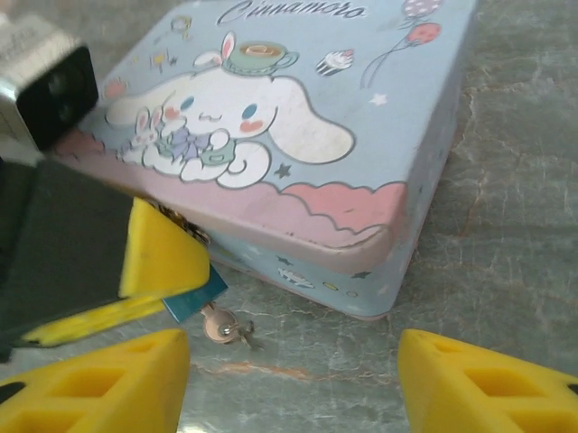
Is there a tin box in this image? yes
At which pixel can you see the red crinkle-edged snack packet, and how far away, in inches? There isn't a red crinkle-edged snack packet in this view.
